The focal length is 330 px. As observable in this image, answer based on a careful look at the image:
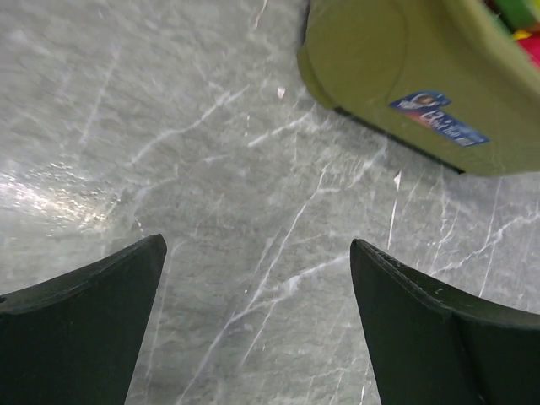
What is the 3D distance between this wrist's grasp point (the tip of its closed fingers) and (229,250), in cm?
13.0

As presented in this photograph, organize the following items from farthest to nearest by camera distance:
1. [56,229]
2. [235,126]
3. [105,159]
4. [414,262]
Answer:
[414,262]
[235,126]
[105,159]
[56,229]

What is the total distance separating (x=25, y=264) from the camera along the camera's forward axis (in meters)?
0.205

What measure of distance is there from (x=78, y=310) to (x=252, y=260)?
20.4 cm

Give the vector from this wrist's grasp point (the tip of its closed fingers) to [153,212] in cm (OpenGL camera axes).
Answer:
(-8.1, 1.2, -9.9)

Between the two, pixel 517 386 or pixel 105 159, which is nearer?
pixel 517 386

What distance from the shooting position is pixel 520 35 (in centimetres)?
32.0

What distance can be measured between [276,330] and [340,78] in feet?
0.756

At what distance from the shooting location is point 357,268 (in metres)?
0.137

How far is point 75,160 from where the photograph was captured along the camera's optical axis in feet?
0.743

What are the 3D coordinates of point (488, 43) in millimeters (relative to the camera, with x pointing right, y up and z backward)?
(135, 99, -201)

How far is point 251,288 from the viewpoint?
280 mm

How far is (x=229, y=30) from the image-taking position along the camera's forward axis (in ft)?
0.989

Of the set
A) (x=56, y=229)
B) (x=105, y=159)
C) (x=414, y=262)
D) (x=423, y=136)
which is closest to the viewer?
(x=56, y=229)

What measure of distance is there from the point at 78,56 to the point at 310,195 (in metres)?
0.222

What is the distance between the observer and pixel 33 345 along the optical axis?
0.224 ft

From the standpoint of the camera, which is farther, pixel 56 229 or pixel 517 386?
pixel 56 229

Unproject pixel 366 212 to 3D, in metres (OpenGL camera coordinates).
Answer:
(0.106, -0.008, -0.359)

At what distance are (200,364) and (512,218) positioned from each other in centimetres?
52.5

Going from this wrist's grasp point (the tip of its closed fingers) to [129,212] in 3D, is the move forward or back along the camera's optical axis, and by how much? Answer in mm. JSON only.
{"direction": "forward", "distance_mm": 91}

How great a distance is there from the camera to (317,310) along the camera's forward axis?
1.019 ft

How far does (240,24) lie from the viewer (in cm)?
30.9

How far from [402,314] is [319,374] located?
24.7 cm

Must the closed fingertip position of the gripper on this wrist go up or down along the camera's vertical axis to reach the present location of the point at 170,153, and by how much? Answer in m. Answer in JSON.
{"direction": "up", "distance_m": 0.058}

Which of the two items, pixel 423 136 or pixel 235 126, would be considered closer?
pixel 235 126

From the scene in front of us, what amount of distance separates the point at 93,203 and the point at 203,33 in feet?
0.570

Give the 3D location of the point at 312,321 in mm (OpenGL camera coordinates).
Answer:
(41, -108, -306)
